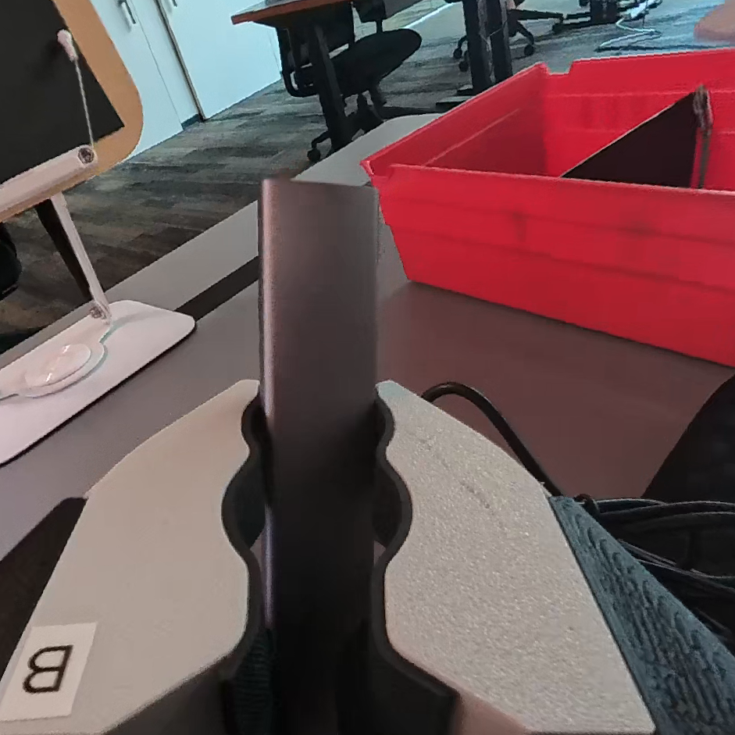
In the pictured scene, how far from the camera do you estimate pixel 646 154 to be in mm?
473

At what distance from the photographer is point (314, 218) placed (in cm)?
11.5

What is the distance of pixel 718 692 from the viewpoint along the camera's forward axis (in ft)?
0.22

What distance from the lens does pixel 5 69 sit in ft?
1.55

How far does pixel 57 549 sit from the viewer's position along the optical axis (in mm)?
79

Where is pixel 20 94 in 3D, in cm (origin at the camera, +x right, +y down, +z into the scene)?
(-26.3, -19.9, 47.9)

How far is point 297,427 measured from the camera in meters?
0.11

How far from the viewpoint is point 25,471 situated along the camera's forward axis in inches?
17.54

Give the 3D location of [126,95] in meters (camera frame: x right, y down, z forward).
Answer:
(-0.203, -0.218, 0.535)

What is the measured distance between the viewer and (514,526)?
0.09 meters

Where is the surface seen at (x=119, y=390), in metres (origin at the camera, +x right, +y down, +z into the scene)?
(-0.211, 0.024, 0.512)

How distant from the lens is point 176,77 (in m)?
5.00
